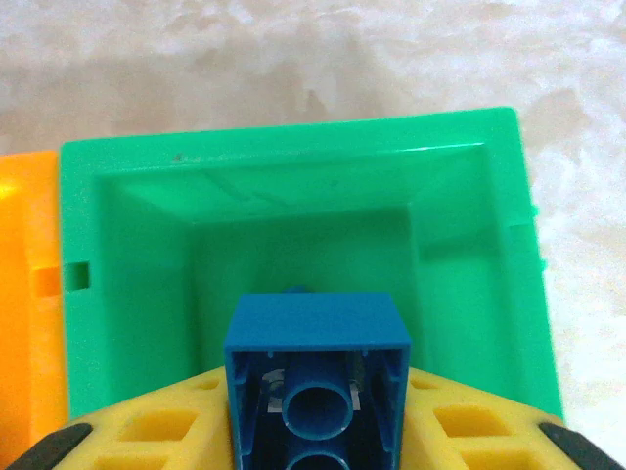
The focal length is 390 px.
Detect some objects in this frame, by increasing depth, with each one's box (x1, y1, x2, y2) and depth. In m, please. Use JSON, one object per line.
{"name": "orange plastic bin", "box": [0, 152, 67, 468], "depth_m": 0.095}
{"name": "green plastic bin", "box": [61, 109, 561, 417], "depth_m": 0.138}

